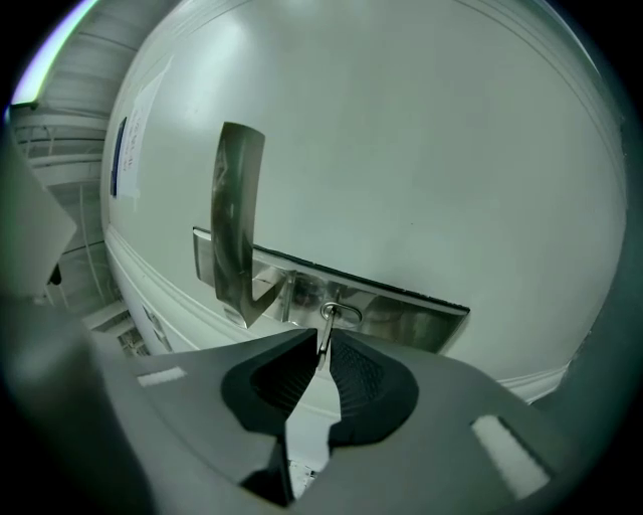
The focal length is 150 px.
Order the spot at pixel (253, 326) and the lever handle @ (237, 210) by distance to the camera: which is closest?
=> The lever handle @ (237, 210)
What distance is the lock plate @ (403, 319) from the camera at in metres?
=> 0.135 m
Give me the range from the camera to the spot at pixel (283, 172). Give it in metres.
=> 0.111 m
